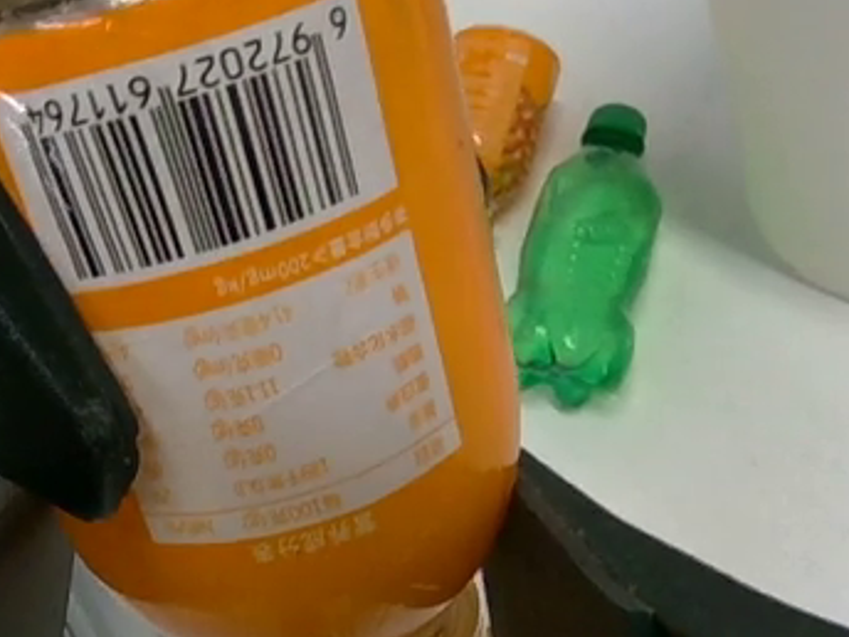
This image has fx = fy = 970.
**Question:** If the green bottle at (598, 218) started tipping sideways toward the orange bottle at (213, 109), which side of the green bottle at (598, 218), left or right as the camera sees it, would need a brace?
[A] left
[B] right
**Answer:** [A] left

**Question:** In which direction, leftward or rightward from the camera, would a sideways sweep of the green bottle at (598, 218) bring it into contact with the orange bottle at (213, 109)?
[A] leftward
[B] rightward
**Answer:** [A] leftward

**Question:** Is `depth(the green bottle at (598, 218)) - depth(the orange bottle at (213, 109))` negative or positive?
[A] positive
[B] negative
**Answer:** [A] positive

